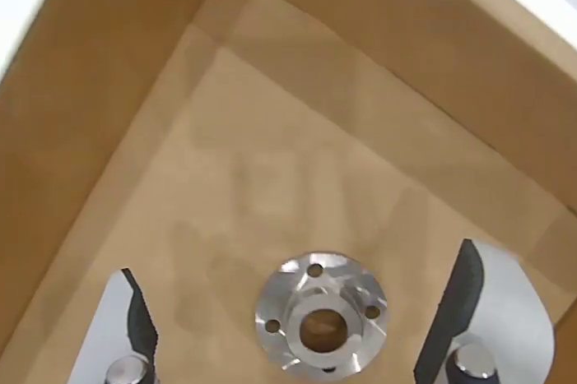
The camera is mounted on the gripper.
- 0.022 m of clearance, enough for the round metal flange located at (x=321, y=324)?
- no
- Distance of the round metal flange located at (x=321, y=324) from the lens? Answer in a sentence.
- The round metal flange located at (x=321, y=324) sits 0.168 m from the camera.
